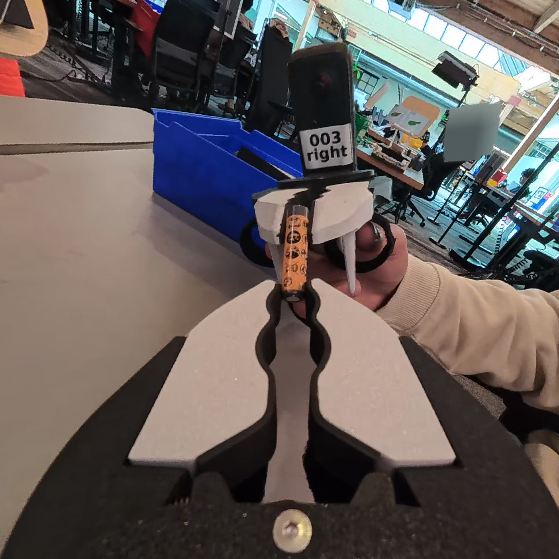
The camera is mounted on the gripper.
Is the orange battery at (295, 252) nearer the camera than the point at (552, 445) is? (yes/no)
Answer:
Yes.
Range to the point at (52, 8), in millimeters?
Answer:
About 4299 mm.
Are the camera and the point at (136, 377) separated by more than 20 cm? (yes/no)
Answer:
No.
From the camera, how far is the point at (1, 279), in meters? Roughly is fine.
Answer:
About 0.26 m.
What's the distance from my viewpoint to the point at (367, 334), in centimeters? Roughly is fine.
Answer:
About 9 cm.
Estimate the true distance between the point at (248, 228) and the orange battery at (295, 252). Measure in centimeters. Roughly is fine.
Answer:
About 27 cm.
